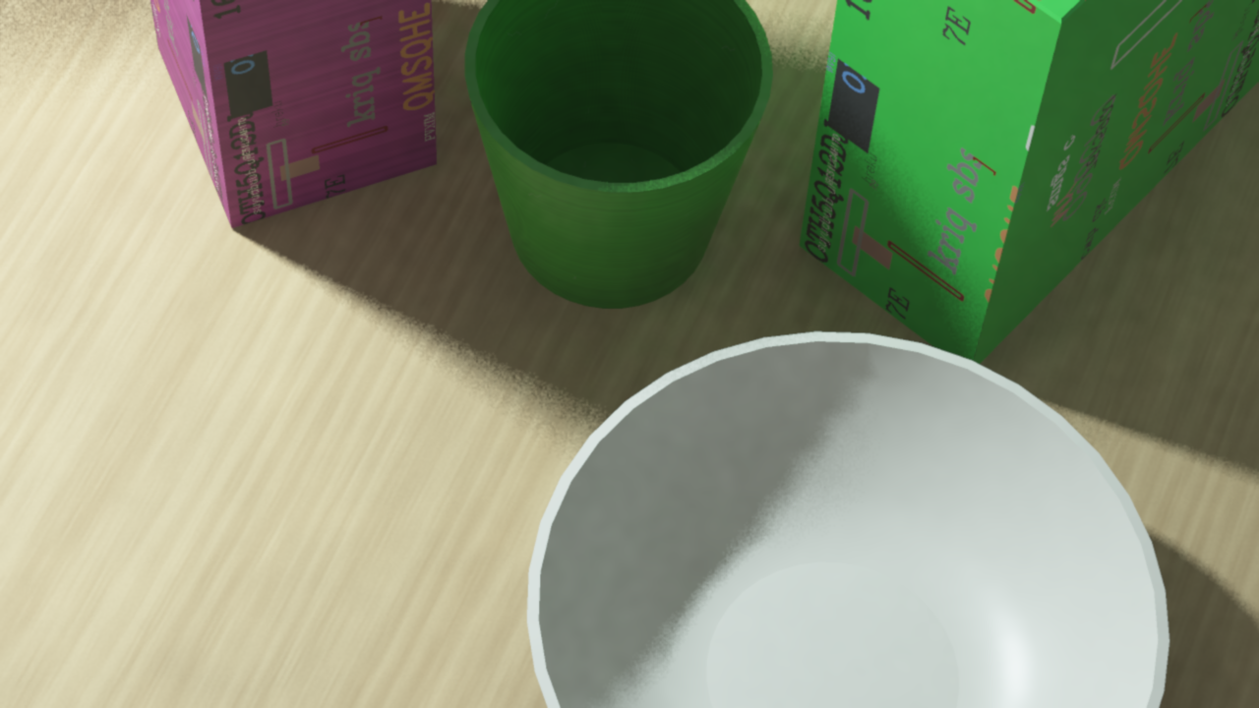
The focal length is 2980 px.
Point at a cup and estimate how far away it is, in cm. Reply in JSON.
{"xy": [616, 127], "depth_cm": 90.1}
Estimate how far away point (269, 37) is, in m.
0.820
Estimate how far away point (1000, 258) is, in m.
0.819
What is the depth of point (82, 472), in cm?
84.5
